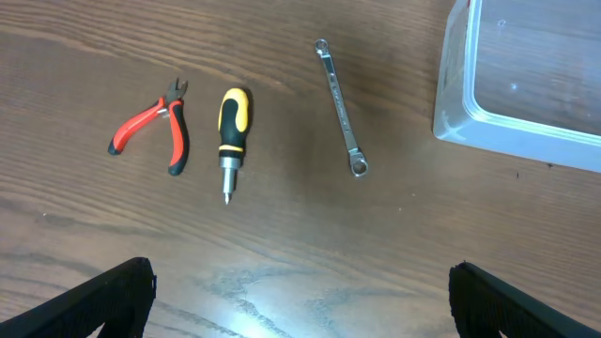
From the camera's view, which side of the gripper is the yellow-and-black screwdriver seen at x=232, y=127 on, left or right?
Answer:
left
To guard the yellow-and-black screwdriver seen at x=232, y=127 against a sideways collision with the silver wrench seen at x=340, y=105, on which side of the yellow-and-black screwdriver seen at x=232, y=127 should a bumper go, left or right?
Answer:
right
